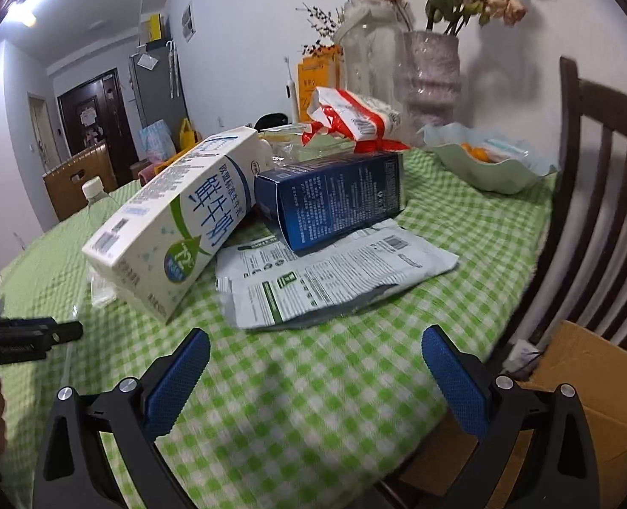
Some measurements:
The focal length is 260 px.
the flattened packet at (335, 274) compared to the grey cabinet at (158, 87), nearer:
flattened packet
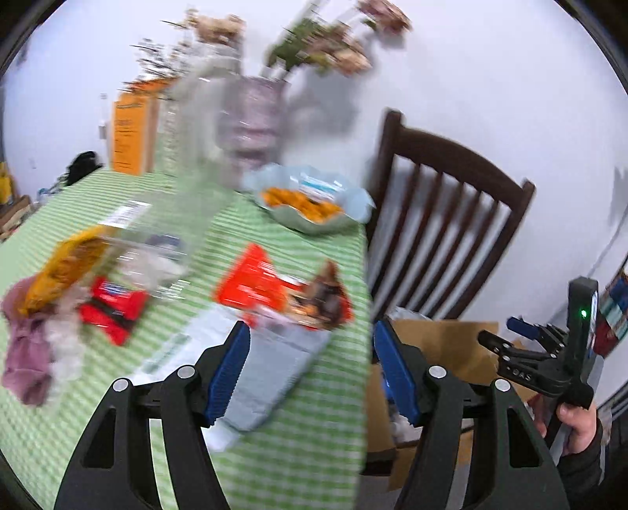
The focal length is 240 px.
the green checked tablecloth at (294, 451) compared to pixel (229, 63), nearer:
green checked tablecloth at (294, 451)
